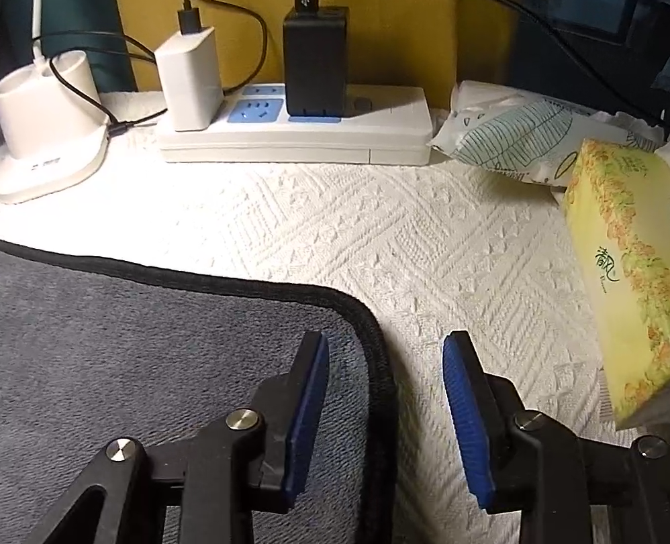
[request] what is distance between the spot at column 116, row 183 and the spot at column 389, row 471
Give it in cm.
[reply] Roughly 24.9 cm.
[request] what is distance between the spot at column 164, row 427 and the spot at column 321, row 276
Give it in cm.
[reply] Roughly 10.5 cm.
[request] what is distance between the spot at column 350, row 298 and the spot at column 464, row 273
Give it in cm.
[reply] Roughly 6.4 cm.
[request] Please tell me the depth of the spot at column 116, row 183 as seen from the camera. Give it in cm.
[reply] The spot at column 116, row 183 sits about 25.8 cm away.
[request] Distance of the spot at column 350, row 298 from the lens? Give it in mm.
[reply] The spot at column 350, row 298 sits about 184 mm away.
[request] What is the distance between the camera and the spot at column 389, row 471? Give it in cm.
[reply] I'd say 13.4 cm.
